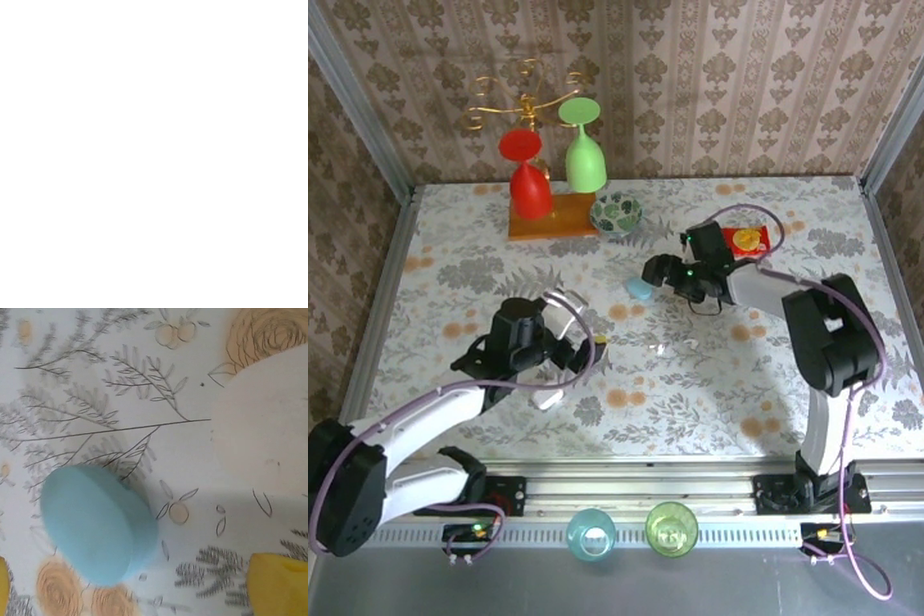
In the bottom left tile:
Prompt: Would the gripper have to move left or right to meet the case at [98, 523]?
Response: Left

